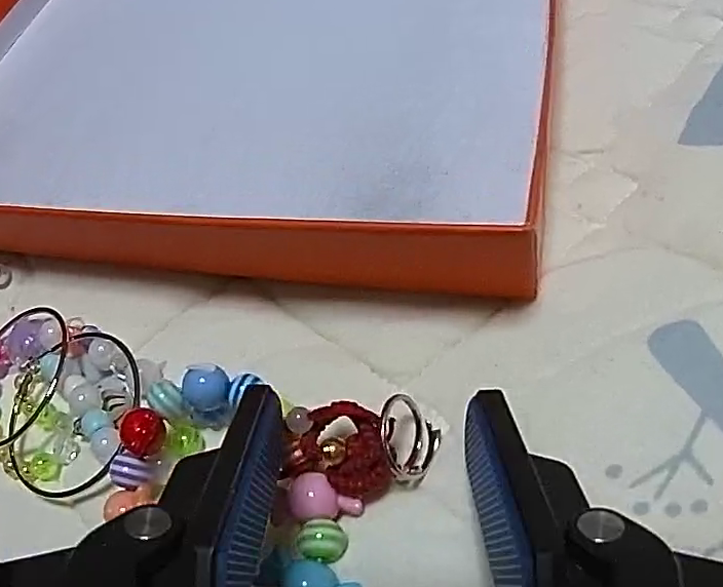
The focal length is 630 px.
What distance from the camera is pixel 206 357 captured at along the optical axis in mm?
163

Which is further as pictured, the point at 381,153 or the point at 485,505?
the point at 381,153

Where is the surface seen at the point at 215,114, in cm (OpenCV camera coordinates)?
(-5.3, -6.3, 21.4)

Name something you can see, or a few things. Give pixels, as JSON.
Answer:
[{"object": "red woven keyring charm", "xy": [341, 447]}, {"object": "candy-bead bracelet", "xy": [202, 401]}]

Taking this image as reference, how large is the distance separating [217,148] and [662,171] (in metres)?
0.14

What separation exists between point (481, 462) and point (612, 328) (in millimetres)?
46

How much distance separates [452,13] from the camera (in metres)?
0.21

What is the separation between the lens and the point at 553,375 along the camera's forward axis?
0.13 m

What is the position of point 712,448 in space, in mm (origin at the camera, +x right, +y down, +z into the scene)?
(71, 33, 111)

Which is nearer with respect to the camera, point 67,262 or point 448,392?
point 448,392

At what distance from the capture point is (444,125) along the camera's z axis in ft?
0.60

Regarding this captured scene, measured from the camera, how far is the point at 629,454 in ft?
0.38

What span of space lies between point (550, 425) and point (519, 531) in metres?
0.04

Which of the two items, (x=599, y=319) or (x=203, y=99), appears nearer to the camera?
(x=599, y=319)

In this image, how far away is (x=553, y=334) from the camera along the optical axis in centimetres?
13.9

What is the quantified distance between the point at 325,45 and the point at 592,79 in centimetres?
9.9

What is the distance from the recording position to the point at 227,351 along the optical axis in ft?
0.54

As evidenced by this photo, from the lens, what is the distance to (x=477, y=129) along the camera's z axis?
179 mm
